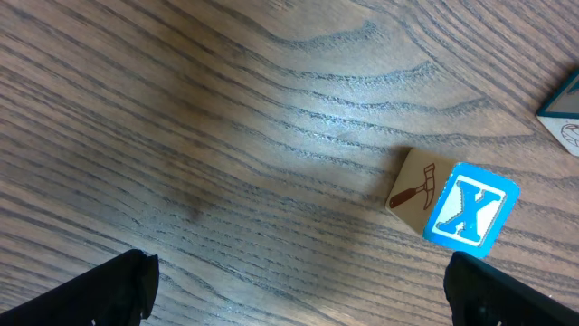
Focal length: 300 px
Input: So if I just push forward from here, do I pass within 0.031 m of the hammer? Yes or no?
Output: No.
